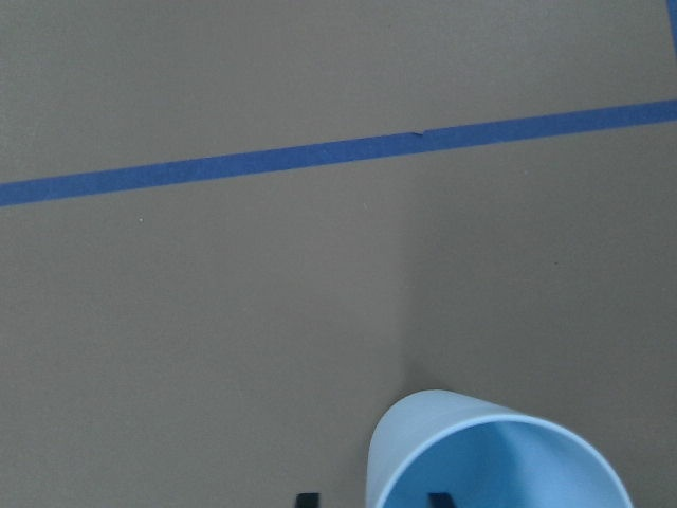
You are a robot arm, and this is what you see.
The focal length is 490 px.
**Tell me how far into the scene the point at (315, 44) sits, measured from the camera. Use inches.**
~8.9 in

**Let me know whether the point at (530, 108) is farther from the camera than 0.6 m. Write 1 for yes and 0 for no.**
0

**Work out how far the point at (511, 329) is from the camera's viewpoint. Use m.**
~0.225 m

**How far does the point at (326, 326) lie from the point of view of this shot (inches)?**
~8.7 in

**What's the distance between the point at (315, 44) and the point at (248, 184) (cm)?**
~7.2 cm

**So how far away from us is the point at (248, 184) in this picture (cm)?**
~22.3 cm

